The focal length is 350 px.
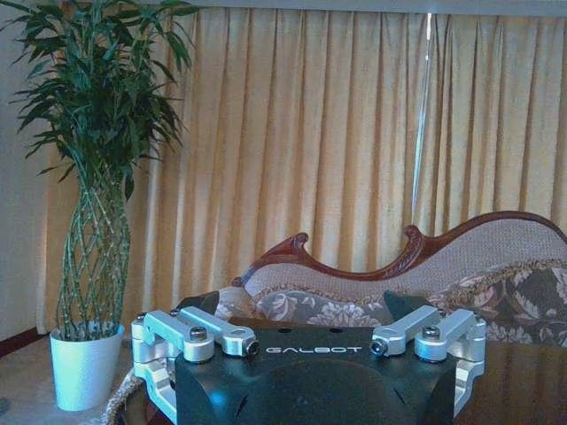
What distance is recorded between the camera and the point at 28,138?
2220 millimetres

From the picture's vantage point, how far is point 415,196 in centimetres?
225.2

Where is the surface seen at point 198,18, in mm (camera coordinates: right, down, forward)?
(-584, -1329, 2316)

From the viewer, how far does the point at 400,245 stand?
223.0cm

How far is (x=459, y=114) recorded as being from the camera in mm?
2270

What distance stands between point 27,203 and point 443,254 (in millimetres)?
2541

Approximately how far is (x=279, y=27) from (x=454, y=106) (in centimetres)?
126.8

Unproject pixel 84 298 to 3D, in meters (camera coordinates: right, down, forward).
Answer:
(-1.057, 0.433, 1.821)

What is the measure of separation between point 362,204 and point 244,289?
1.00 metres

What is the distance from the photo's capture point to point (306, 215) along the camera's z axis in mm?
2311

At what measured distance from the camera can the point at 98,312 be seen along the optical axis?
1813 millimetres

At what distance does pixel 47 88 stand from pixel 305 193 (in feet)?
4.85

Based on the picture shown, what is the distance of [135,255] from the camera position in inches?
92.45

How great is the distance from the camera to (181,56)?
1.93m

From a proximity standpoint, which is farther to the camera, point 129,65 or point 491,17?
point 491,17

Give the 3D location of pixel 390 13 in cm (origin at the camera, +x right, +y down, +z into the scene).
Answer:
(68.8, -133.4, 227.2)

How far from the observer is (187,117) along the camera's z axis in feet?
7.72

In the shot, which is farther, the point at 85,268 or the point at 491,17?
the point at 491,17

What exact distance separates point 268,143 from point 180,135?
0.60m

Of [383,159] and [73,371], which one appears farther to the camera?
[383,159]

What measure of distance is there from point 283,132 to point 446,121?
1.06 m
